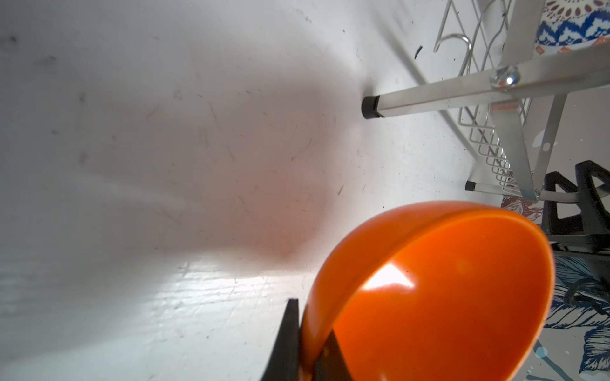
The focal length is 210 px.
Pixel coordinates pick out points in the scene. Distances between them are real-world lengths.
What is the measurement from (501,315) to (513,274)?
0.078 feet

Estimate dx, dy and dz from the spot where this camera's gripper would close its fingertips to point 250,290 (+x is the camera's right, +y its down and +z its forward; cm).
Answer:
(-3.2, 0.8, 3.6)

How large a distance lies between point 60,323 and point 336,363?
102 mm

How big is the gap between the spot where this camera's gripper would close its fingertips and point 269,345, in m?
0.079

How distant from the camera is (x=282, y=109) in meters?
0.121

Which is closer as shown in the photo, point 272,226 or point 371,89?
point 272,226

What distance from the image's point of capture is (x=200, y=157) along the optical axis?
99 mm

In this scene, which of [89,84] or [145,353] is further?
[145,353]

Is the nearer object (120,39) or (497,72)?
(120,39)

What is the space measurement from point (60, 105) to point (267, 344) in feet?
0.515

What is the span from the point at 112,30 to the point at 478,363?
20.9 centimetres

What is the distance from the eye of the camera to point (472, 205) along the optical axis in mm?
69

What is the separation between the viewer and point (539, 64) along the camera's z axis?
91 mm

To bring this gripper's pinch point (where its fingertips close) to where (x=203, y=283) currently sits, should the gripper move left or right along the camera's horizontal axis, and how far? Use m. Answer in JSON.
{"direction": "left", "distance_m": 0.051}

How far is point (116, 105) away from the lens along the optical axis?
0.257ft

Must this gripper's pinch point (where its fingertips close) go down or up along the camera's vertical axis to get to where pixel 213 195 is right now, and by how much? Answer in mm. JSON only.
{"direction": "up", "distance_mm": 47}

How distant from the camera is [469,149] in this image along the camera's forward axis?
34.5 cm

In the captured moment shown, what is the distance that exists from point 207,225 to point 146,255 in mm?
27

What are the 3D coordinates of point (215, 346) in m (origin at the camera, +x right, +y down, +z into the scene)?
(-0.050, 0.086, 0.122)

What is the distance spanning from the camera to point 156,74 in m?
0.084

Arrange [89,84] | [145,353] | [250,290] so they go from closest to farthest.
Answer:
[89,84]
[145,353]
[250,290]

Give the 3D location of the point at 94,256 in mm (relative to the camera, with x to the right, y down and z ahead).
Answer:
(-81, 26, 82)

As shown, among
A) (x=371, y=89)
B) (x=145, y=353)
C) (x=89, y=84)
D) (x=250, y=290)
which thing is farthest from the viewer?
(x=371, y=89)

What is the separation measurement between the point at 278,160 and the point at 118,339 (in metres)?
0.105

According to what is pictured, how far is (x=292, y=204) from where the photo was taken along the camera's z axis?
0.138 metres

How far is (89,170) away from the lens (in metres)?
0.077

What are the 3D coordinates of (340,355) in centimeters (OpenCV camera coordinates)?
(1.1, 4.8, 6.5)
